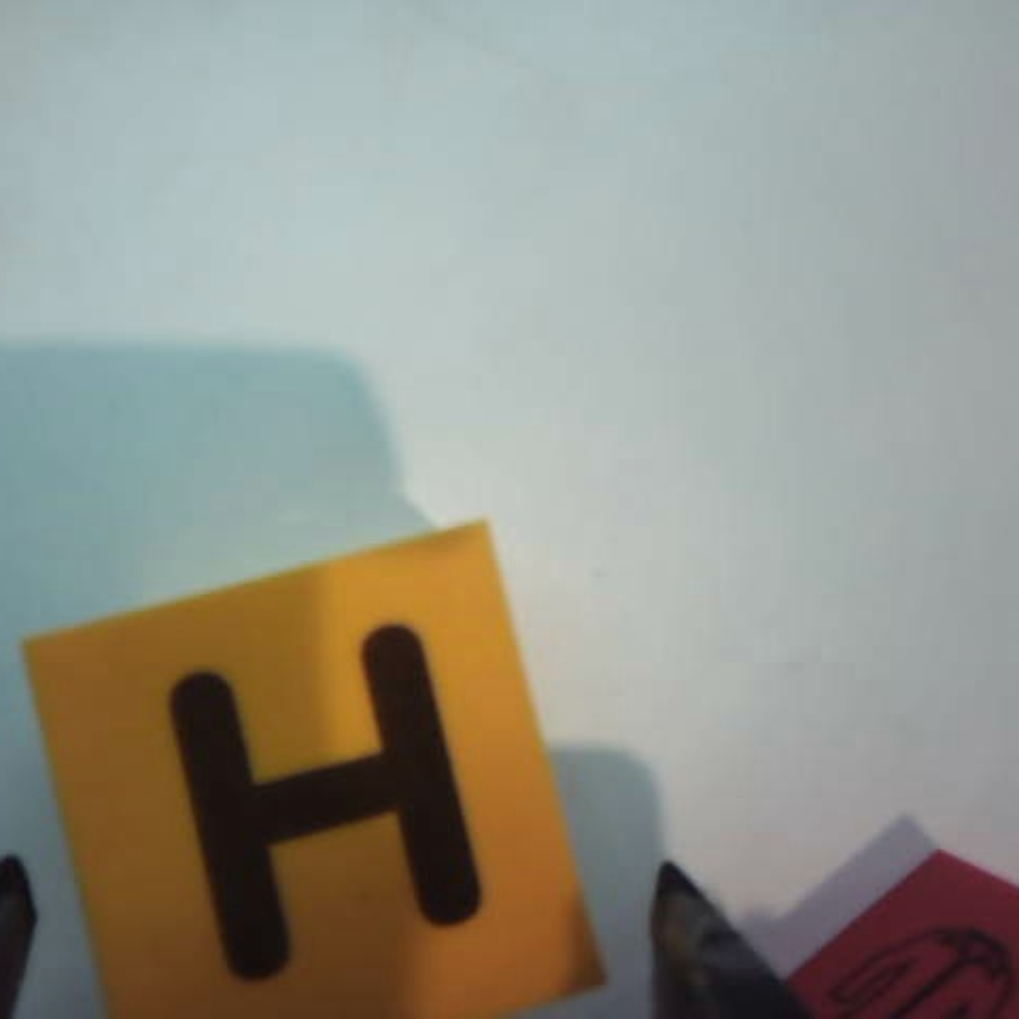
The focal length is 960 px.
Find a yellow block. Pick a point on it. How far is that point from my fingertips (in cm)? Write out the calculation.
Where the fingertips would meet: pixel (337, 898), depth ≈ 9.5 cm
Yellow block: pixel (351, 875), depth ≈ 9.9 cm
Forward = object depth - fingertip depth = 9.9 - 9.5 = 0.4 cm
Right of the fingertips ≈ 0.1 cm
Down from the fingertips ≈ -0.1 cm
Total distance = √(forward² + right² + down²) = √(0.4² + 0.1² + (-0.1)²) = 0.4 cm
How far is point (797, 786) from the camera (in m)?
0.15
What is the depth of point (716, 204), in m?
0.16
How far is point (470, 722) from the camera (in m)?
0.10
